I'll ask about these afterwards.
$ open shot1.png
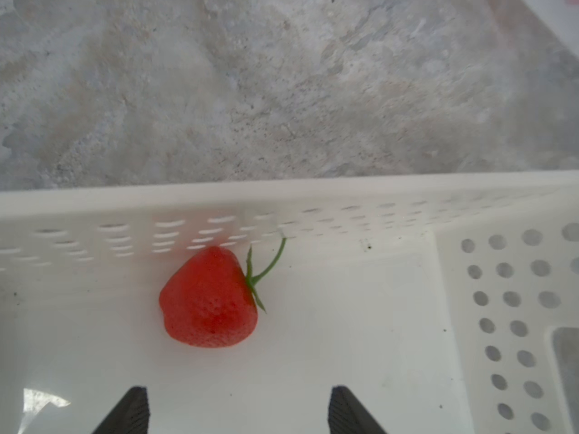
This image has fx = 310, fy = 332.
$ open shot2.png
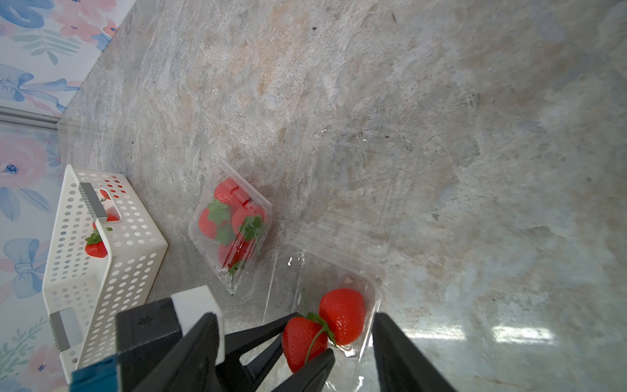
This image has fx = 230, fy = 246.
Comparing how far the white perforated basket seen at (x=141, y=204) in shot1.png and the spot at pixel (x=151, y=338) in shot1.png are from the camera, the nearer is the white perforated basket seen at (x=141, y=204) in shot1.png.
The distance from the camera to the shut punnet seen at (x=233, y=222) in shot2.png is 240 mm.
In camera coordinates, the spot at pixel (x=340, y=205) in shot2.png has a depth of 229 mm.
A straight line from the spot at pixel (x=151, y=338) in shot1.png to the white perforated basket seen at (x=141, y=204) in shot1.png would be 89 mm long.
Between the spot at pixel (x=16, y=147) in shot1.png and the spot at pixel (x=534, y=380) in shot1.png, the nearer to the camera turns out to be the spot at pixel (x=16, y=147) in shot1.png.
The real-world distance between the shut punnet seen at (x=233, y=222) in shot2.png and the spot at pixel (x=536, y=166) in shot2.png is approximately 248 mm.
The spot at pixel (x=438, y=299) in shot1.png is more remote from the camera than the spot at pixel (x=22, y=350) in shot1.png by 104 mm.
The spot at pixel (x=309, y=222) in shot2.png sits 245 mm from the camera.
